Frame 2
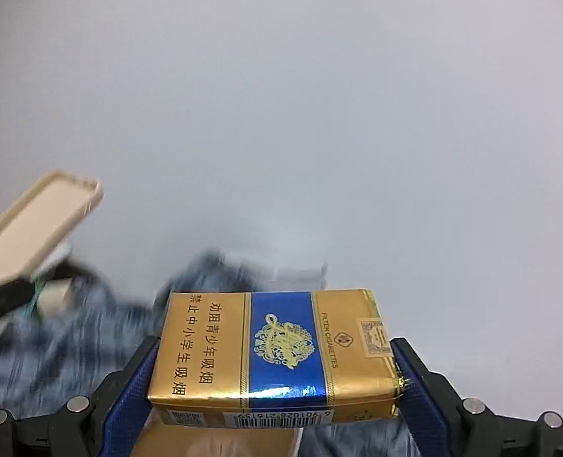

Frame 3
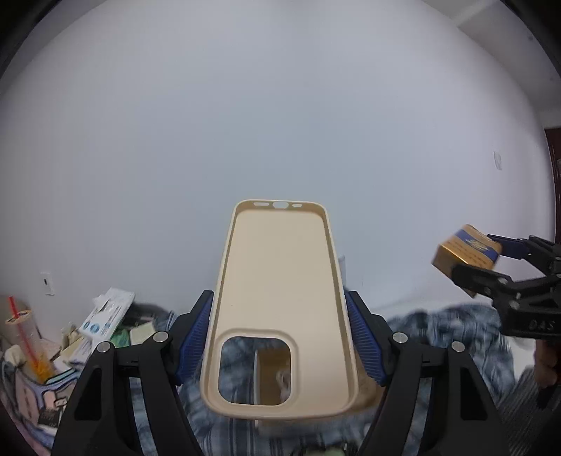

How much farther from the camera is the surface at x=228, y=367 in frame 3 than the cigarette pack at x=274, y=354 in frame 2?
259 millimeters.
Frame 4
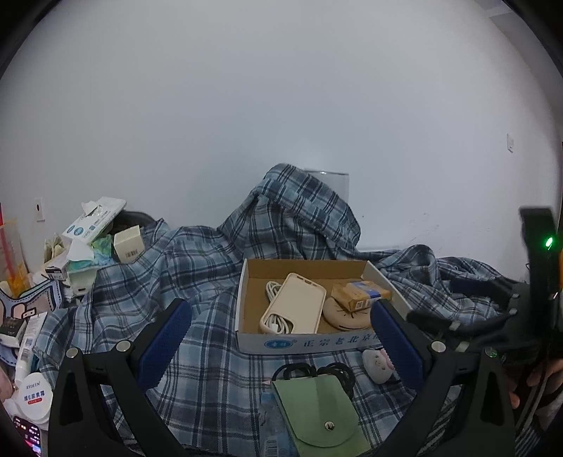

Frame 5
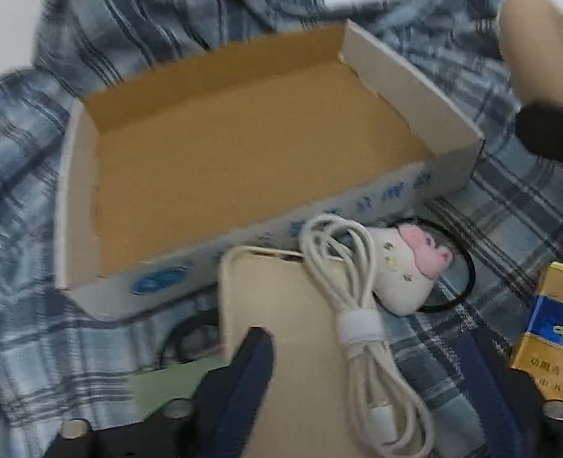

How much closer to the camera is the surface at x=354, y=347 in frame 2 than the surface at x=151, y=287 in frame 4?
163 millimeters.
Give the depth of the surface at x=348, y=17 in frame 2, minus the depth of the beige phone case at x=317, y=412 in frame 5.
330 millimeters.
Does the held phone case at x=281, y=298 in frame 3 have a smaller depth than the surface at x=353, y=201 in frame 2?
Yes.
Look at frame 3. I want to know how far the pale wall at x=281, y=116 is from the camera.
488 millimeters.
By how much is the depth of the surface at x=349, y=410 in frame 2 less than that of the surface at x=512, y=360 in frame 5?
44 millimeters.
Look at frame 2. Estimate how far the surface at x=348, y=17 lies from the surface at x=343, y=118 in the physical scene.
202 millimeters.
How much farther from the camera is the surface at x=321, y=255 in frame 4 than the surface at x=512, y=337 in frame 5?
263 millimeters.
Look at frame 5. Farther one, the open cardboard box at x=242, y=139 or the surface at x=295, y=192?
The open cardboard box at x=242, y=139.
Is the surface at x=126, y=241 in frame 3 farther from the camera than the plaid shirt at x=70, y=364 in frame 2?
Yes.
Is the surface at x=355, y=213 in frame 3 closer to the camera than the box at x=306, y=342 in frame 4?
No.
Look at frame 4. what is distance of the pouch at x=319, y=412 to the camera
136 millimeters.
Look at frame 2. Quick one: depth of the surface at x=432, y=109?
462 millimeters.
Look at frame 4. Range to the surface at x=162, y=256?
309 millimeters.
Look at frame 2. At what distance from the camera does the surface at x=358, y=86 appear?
484 millimeters.
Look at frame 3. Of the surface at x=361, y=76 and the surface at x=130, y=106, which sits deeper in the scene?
The surface at x=361, y=76.
